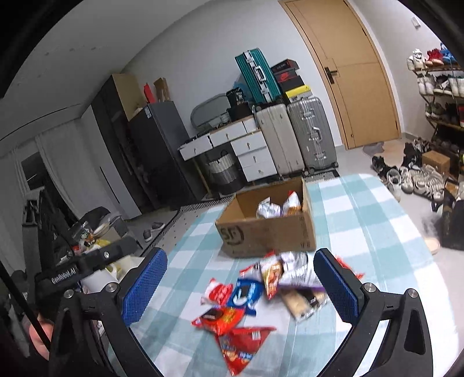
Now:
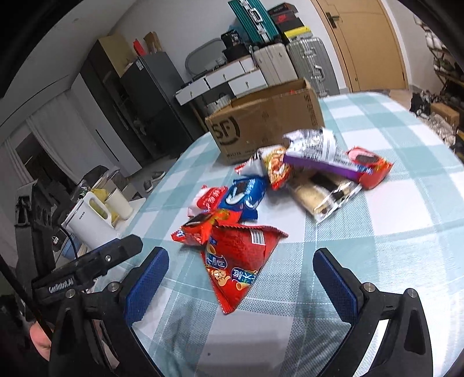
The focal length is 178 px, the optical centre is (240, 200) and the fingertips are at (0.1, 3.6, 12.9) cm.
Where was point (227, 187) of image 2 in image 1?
[232, 285]
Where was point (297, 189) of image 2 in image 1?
[286, 296]
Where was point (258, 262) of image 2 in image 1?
[256, 348]
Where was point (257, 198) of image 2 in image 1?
[256, 298]
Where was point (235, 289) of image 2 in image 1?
[240, 363]
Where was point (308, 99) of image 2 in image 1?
[302, 219]
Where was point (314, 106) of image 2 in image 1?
[307, 224]
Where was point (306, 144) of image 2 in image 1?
[294, 274]
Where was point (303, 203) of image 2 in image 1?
[289, 306]
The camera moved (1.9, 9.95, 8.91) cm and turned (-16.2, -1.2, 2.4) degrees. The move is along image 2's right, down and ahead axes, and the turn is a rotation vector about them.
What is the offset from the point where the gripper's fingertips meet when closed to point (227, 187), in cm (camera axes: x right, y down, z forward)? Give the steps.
Match in image 1: (232, 285)
Lens distortion: too large to triangulate
Depth by eye ≈ 29.2 cm
Right of the camera = (x − centre x) × depth / focal length = (227 − 240) × 29.2 / 178 = -2.1 cm
Down from the camera = (y − centre y) × depth / focal length = (187 − 200) × 29.2 / 178 = -2.1 cm
Offset = (right, down, depth) − fingertips = (-2.1, -2.1, 29.2) − (0.1, 3.6, 12.9) = (-2.2, -5.7, 16.3) cm
Between the fingers? no
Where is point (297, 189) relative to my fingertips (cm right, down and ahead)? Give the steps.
Match in image 1: (286, 296)
Lens distortion: too large to triangulate
Depth by eye ≈ 22.8 cm
Right of the camera ≈ 7.6 cm
Down from the camera ≈ -1.4 cm
Offset = (right, down, depth) − fingertips = (7.6, -1.4, 22.8) − (0.1, 3.6, 12.9) = (7.5, -5.0, 9.9) cm
Between the fingers? no
